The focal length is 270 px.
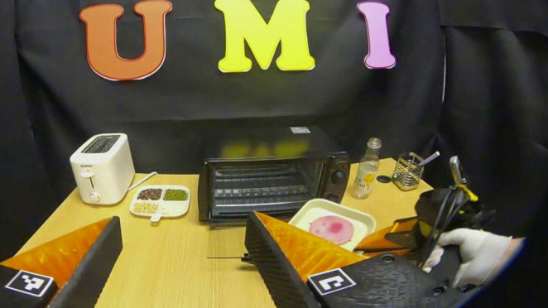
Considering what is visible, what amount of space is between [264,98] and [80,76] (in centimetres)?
59.7

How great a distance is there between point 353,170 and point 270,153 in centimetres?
43.9

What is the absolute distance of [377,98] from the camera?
94.5 cm

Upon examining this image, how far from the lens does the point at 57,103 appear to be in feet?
2.041

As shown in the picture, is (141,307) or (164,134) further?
(164,134)

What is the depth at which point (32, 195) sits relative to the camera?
612 millimetres

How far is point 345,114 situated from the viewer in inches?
36.51

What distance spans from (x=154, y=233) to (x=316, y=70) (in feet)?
2.393

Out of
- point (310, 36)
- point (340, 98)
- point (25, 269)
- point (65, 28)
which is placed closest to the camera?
point (25, 269)

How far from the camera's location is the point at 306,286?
0.088 m

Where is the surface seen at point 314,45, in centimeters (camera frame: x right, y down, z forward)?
(15.9, -39.8, 81.9)

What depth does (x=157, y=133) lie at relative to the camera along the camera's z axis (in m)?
0.766

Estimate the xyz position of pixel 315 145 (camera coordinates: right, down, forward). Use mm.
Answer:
(96, -20, 602)

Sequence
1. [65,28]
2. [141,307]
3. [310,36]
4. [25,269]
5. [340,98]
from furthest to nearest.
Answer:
[340,98] → [310,36] → [65,28] → [141,307] → [25,269]

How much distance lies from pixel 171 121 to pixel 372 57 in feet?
2.475

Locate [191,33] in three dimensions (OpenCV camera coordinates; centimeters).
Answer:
(-23.4, -41.4, 69.5)

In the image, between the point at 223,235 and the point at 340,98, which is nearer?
the point at 223,235

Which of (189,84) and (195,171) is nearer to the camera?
(189,84)

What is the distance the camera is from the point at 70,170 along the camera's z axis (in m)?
0.723

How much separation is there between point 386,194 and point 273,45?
0.625 metres

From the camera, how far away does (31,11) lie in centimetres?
42.9

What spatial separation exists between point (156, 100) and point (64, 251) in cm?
73.6

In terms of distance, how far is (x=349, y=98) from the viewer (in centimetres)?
90.6
